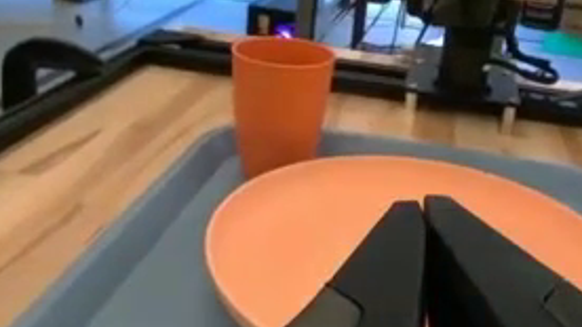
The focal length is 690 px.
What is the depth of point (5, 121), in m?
0.558
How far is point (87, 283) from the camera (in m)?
0.373
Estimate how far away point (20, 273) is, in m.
0.393
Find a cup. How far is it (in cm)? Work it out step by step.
Pixel: (277, 140)
Endpoints: (235, 106), (325, 106)
Size in the image = 325 - 235 = 90 px
True size ≈ 6.6 cm
Distance = focal length * true size / size in the image = 690 * 6.6 / 90 = 50.6 cm
